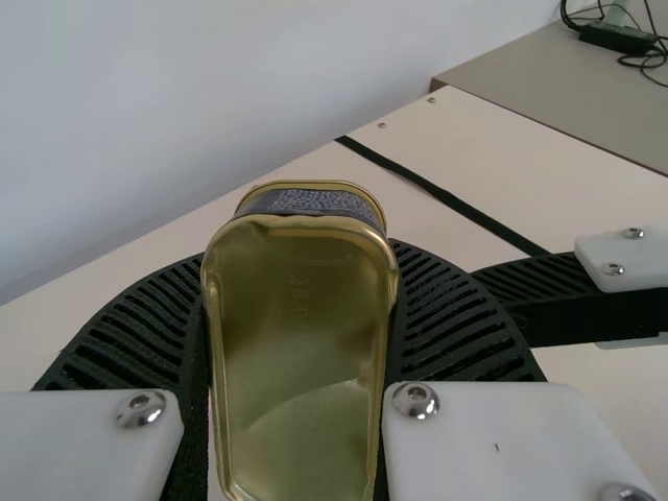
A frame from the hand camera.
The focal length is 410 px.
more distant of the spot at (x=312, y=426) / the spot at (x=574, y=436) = the spot at (x=312, y=426)
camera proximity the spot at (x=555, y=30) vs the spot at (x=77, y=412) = the spot at (x=77, y=412)
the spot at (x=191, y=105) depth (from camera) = 48.7 centimeters
